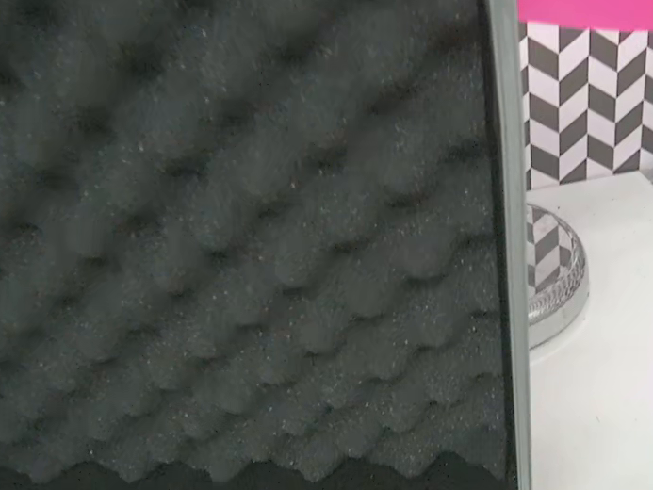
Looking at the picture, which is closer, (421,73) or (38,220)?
(421,73)

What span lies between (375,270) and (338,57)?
0.054 metres

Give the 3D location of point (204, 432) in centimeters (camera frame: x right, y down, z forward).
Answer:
(-3.6, 5.5, 21.0)

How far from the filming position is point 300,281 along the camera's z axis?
0.165 m

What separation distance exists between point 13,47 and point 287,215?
0.064 metres

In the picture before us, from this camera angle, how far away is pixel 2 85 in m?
0.144

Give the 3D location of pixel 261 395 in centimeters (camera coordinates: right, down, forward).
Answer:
(-1.8, 4.2, 19.8)

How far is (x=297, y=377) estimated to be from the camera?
190 mm

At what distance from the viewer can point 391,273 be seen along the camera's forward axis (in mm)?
160

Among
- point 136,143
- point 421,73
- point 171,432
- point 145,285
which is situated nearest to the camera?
point 421,73

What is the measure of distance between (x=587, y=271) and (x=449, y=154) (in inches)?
10.20

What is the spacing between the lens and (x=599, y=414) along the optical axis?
0.286 meters

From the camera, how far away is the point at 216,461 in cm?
21.8

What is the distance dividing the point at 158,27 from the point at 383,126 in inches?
1.89

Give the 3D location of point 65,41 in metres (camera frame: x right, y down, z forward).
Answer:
(-0.051, -0.038, 0.136)

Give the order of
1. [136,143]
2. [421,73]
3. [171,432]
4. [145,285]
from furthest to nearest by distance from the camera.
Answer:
[171,432], [145,285], [136,143], [421,73]

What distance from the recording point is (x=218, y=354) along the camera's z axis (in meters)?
0.187

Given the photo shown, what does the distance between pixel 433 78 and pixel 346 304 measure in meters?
0.064

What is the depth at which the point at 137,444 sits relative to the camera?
0.219 metres

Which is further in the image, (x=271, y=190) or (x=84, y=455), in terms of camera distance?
(x=84, y=455)

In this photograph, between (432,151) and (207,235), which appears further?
(207,235)

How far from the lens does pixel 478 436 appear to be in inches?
7.63
